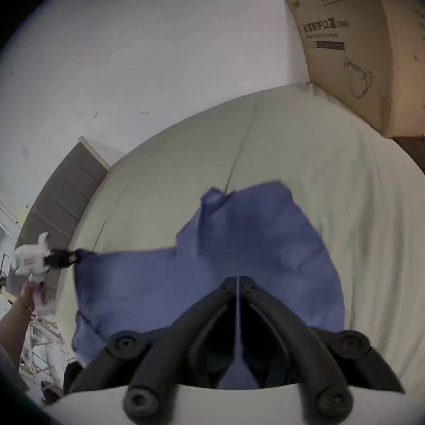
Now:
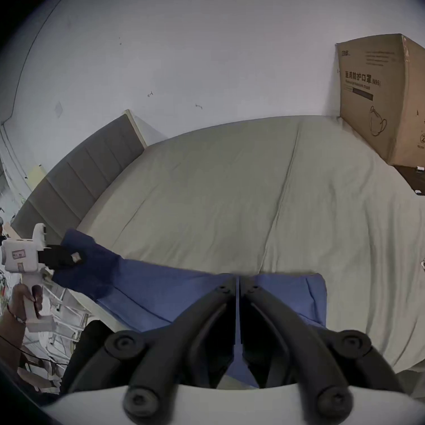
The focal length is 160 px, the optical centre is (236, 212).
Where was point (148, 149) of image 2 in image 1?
[111, 170]
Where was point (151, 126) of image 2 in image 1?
[108, 145]
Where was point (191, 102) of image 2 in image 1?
[136, 111]
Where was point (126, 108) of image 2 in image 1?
[79, 136]
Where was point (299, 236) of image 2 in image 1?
hidden
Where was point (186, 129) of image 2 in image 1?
[141, 139]
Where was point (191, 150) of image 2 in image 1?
[138, 168]
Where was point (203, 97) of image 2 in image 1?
[146, 101]
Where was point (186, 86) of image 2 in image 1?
[126, 95]
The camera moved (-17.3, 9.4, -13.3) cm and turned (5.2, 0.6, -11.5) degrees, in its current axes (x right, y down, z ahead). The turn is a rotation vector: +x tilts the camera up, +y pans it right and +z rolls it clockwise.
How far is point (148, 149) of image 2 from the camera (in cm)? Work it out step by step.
Same point in image 1: (111, 170)
Lens distortion: too large to triangulate
Depth ≈ 106.4 cm
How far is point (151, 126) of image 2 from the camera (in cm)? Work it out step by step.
Same point in image 1: (108, 145)
Lens distortion: too large to triangulate
Depth ≈ 104.1 cm
